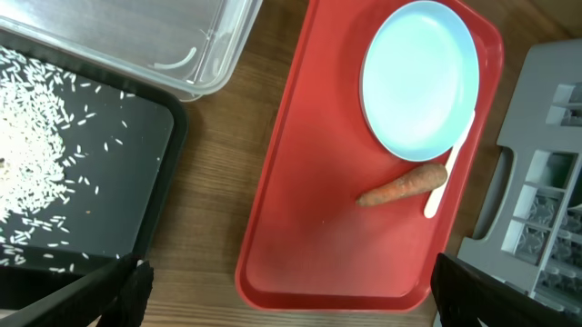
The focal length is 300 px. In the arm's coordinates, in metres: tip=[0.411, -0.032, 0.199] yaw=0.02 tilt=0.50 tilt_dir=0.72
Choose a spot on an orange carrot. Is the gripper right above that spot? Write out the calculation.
Orange carrot: at (423, 180)
Going straight down, the gripper lands at: (207, 170)
Gap right in the image ≈ 0.249 m
Gap up in the image ≈ -0.022 m
Image right, in the arm's axes = (cos(yaw), sin(yaw)) = (cos(0.02), sin(0.02)) = (1.000, 0.020)
Image up, in the arm's axes = (-sin(yaw), cos(yaw)) = (-0.020, 1.000)
Move = gap right × image right + gap up × image up = 0.249 × (1.000, 0.020) + (-0.022) × (-0.020, 1.000) = (0.249, -0.017) m
New position = tip + move = (0.411, -0.032) + (0.249, -0.017) = (0.660, -0.049) m
Distance to move = √(0.249² + (-0.017)²) = 0.250 m
Lined up (within 0.02 m)? 0.250 ≥ 0.02, so no
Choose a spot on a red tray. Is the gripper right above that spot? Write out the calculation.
Red tray: at (336, 255)
Going straight down, the gripper lands at: (207, 170)
Gap right in the image ≈ 0.150 m
Gap up in the image ≈ -0.115 m
Image right, in the arm's axes = (cos(yaw), sin(yaw)) = (cos(0.02), sin(0.02)) = (1.000, 0.020)
Image up, in the arm's axes = (-sin(yaw), cos(yaw)) = (-0.020, 1.000)
Move = gap right × image right + gap up × image up = 0.150 × (1.000, 0.020) + (-0.115) × (-0.020, 1.000) = (0.152, -0.112) m
New position = tip + move = (0.411, -0.032) + (0.152, -0.112) = (0.563, -0.144) m
Distance to move = √(0.152² + (-0.112)²) = 0.189 m
Lined up (within 0.02 m)? 0.189 ≥ 0.02, so no
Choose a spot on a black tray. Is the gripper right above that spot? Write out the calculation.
Black tray: at (114, 217)
Going straight down, the gripper lands at: (207, 170)
Gap right in the image ≈ -0.082 m
Gap up in the image ≈ -0.038 m
Image right, in the arm's axes = (cos(yaw), sin(yaw)) = (cos(0.02), sin(0.02)) = (1.000, 0.020)
Image up, in the arm's axes = (-sin(yaw), cos(yaw)) = (-0.020, 1.000)
Move = gap right × image right + gap up × image up = -0.082 × (1.000, 0.020) + (-0.038) × (-0.020, 1.000) = (-0.081, -0.040) m
New position = tip + move = (0.411, -0.032) + (-0.081, -0.040) = (0.330, -0.072) m
Distance to move = √((-0.081)² + (-0.040)²) = 0.090 m
Lined up (within 0.02 m)? 0.090 ≥ 0.02, so no
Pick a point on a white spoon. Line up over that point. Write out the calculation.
White spoon: at (433, 203)
Going straight down, the gripper lands at: (207, 170)
Gap right in the image ≈ 0.296 m
Gap up in the image ≈ -0.061 m
Image right, in the arm's axes = (cos(yaw), sin(yaw)) = (cos(0.02), sin(0.02)) = (1.000, 0.020)
Image up, in the arm's axes = (-sin(yaw), cos(yaw)) = (-0.020, 1.000)
Move = gap right × image right + gap up × image up = 0.296 × (1.000, 0.020) + (-0.061) × (-0.020, 1.000) = (0.297, -0.055) m
New position = tip + move = (0.411, -0.032) + (0.297, -0.055) = (0.708, -0.087) m
Distance to move = √(0.297² + (-0.055)²) = 0.302 m
Already lined up (within 0.02 m)? 0.302 ≥ 0.02, so no
